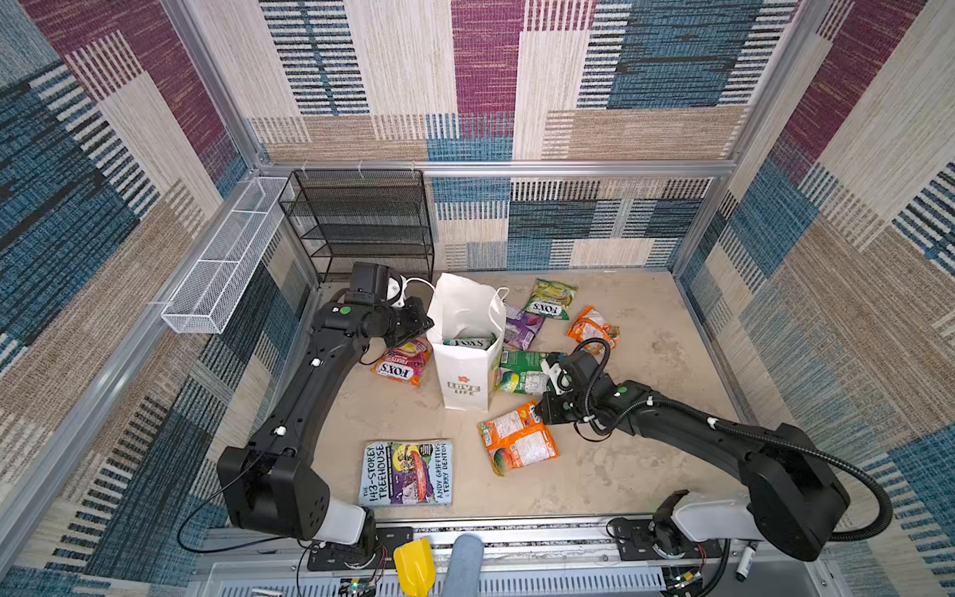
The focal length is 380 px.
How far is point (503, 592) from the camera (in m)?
0.706
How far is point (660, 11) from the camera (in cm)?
73.9
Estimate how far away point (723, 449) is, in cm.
48.3
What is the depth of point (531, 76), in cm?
82.2
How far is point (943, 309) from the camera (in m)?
0.545
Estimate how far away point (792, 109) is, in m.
0.810
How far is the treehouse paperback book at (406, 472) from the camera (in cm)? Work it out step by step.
Real span ≈ 19.7 cm
Endpoints: (360, 472), (452, 472)
Span in pixels = 452 - 360 = 92 px
Distance from the camera = focal length * real span / span in pixels = 380 * 19.7 / 92 = 81.4 cm
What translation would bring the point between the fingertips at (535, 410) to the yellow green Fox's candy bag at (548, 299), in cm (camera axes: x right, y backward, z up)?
7.6, -26.3, 26.1
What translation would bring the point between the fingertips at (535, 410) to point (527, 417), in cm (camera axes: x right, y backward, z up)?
-1.7, -0.2, -1.8
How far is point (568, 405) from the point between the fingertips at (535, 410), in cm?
13.7
